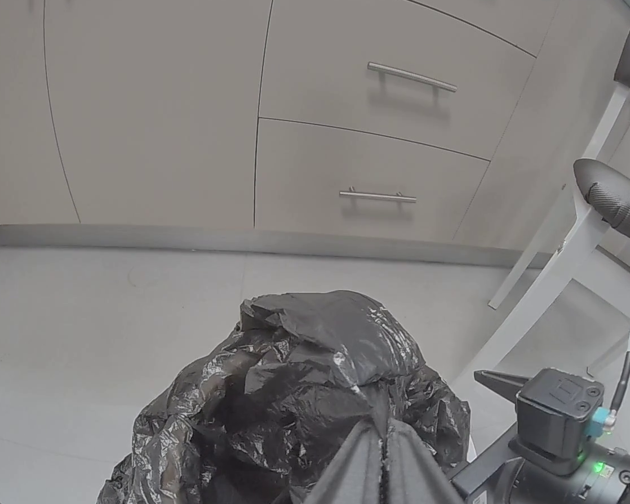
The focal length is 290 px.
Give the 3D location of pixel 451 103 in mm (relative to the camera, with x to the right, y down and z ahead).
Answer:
(228, -268, 442)

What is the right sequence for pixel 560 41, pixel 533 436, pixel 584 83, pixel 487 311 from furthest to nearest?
1. pixel 487 311
2. pixel 584 83
3. pixel 560 41
4. pixel 533 436

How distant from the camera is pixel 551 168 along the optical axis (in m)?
0.521

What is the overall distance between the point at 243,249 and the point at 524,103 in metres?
0.686

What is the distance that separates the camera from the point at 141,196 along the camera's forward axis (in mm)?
527

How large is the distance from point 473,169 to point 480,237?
0.673ft

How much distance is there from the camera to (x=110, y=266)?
0.622 m

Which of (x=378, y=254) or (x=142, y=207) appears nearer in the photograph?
(x=142, y=207)

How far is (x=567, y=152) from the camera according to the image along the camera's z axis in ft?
1.614

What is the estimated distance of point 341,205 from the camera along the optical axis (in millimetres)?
575

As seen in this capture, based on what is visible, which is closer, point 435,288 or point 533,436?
point 533,436

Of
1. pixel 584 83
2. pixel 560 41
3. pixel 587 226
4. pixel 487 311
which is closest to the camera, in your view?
pixel 587 226

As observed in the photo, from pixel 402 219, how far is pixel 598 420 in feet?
1.828

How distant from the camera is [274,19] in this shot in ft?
1.184

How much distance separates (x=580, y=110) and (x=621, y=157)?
24.4 centimetres

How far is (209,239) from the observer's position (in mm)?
679

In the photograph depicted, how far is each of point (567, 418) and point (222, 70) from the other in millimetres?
533

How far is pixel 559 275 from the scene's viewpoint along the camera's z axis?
0.220 m

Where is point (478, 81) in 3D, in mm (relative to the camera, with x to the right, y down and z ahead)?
(269, -305, 413)

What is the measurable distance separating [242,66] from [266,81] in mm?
44

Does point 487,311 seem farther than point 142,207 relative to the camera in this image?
Yes

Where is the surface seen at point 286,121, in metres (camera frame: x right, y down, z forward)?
(-0.052, -0.213, 0.464)

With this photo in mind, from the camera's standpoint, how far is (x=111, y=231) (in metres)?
0.638
